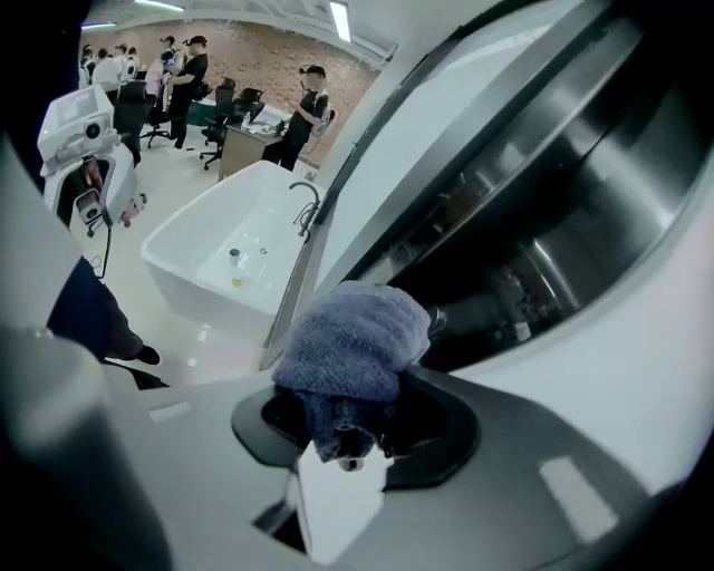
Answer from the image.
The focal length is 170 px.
The depth of pixel column 277, row 230 is 56 in.
The camera depth at pixel column 478, row 144 is 4 in.
The z-distance from the camera to pixel column 457, row 321 is 4 in.
